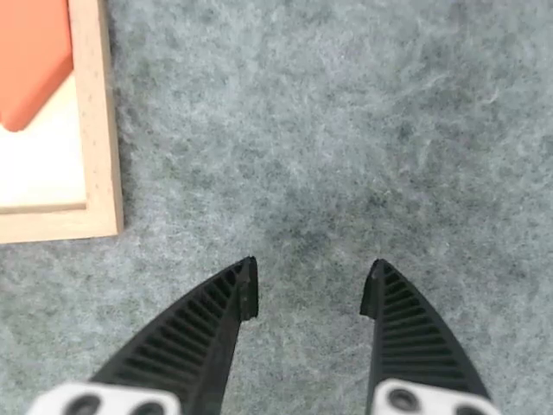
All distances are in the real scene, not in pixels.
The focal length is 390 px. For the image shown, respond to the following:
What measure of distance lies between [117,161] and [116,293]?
48 mm

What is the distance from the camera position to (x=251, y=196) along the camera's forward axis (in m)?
0.15

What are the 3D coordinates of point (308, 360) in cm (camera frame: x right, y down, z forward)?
(0.9, 5.9, 15.1)

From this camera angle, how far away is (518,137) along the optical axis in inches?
6.12

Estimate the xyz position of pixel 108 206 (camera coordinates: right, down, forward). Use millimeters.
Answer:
(-60, -1, 134)

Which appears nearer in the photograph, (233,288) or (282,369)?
(233,288)

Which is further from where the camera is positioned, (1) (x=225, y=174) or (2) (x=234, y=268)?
(1) (x=225, y=174)

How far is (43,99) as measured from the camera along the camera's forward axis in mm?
135

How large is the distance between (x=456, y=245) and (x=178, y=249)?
0.11 metres

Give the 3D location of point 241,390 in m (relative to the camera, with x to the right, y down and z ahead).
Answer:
(-0.017, 0.070, 0.149)

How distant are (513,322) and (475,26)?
4.67 inches

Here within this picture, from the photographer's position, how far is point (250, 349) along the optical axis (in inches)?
5.87

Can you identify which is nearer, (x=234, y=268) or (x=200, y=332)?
(x=200, y=332)

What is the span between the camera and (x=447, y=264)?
15.6cm

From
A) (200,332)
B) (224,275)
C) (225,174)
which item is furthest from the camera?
(225,174)

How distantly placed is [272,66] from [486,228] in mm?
106

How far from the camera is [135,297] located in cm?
14.5

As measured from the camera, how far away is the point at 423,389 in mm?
77

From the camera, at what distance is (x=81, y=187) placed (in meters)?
0.14

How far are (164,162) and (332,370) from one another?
0.10 metres

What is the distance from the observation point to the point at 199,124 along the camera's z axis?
144mm

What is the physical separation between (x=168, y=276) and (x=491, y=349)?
132mm

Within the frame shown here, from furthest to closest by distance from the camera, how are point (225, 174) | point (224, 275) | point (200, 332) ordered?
point (225, 174)
point (224, 275)
point (200, 332)
